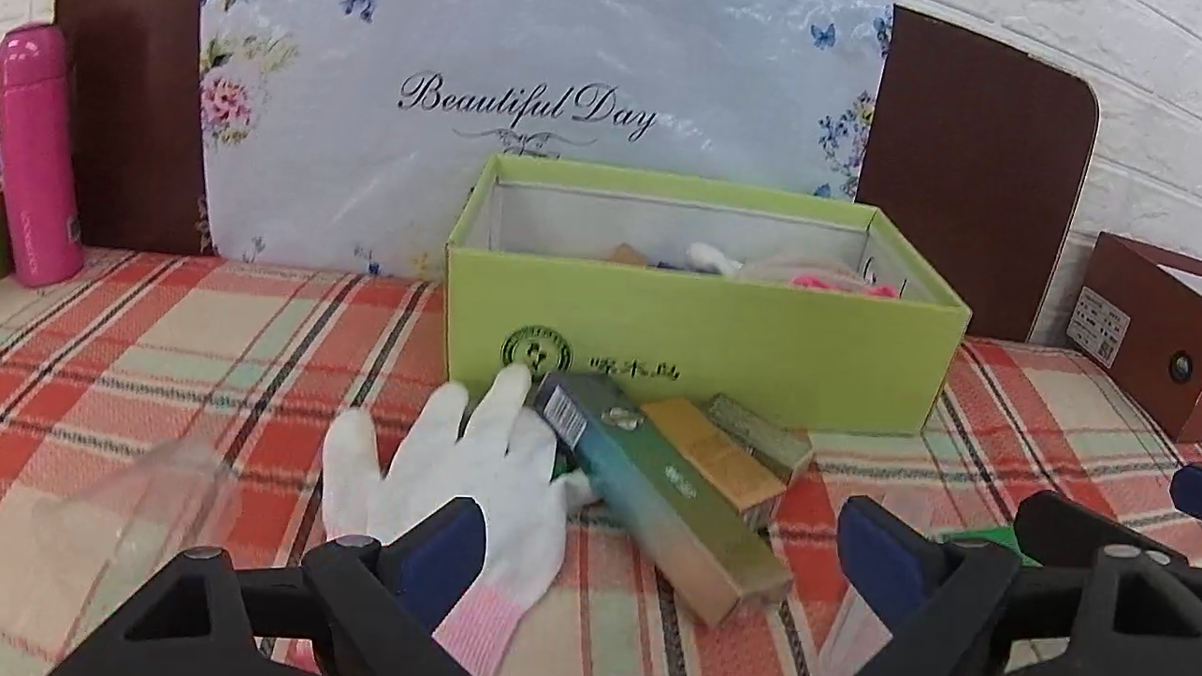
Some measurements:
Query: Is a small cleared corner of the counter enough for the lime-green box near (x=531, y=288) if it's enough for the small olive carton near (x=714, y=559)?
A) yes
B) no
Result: B
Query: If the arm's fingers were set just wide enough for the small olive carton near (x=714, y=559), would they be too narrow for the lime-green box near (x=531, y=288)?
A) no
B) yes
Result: B
